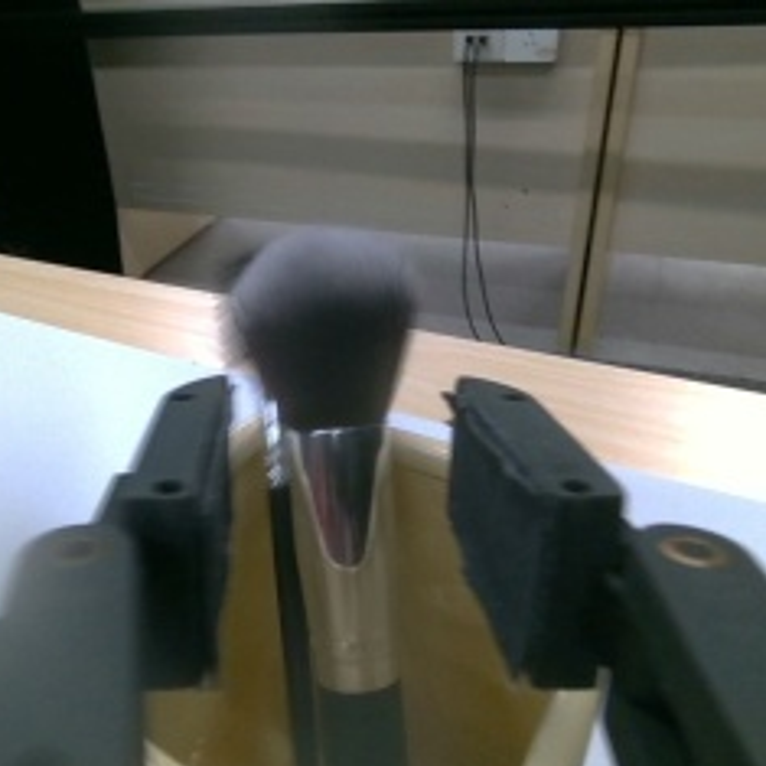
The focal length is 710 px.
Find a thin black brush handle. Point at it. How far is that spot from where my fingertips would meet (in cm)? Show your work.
Where the fingertips would meet: pixel (338, 430), depth ≈ 11.2 cm
Thin black brush handle: pixel (356, 715), depth ≈ 11.6 cm
Forward = object depth − fingertip depth = 11.6 − 11.2 = 0.4 cm
Right of the fingertips ≈ 0.3 cm
Down from the fingertips ≈ 4.7 cm
Distance = √(forward² + right² + down²) = √(0.4² + 0.3² + 4.7²) = 4.7 cm
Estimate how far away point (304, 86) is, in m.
1.397
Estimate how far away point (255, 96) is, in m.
1.454
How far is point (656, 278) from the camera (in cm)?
140.9
